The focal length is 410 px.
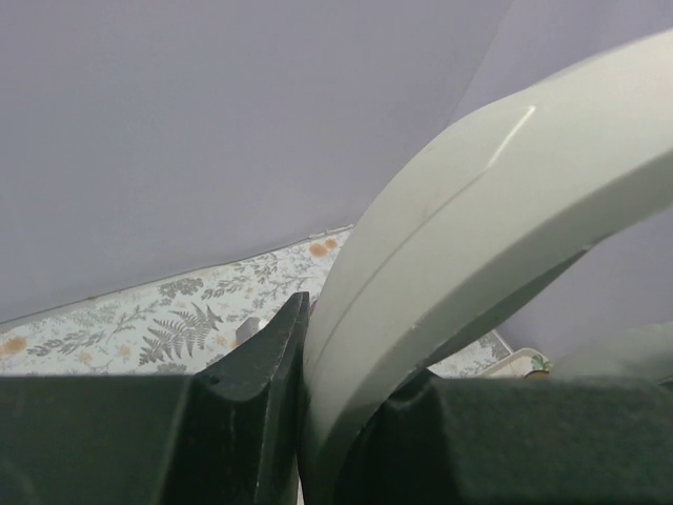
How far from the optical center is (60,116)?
49.9 cm

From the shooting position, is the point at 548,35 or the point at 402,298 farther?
the point at 548,35

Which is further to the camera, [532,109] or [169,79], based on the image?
[169,79]

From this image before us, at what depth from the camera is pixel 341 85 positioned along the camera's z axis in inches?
27.15

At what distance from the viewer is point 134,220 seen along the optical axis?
2.204ft

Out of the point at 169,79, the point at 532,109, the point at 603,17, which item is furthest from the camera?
the point at 603,17

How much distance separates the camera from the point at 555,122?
2.23 inches

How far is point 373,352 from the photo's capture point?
6.4cm

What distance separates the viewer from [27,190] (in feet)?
1.786

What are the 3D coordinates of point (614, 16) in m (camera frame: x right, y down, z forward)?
(0.441, -0.369, 0.627)

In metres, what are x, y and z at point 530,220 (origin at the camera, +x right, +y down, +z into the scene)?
(0.026, -0.005, 0.053)

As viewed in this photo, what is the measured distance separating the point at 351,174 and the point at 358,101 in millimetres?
176

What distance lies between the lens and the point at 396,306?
63 millimetres

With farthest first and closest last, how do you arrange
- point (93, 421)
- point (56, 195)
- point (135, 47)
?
point (56, 195) > point (135, 47) > point (93, 421)

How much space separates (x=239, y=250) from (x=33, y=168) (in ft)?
1.329

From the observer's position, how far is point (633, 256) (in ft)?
2.239

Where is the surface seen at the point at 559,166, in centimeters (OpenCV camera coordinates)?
(3.0, -1.2, 5.3)

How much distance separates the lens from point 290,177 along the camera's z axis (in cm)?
78.8

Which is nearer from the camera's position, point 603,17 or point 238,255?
point 603,17

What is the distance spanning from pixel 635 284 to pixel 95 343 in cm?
91.0

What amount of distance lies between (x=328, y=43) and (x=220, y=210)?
339 millimetres

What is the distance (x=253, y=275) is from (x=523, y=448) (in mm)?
829
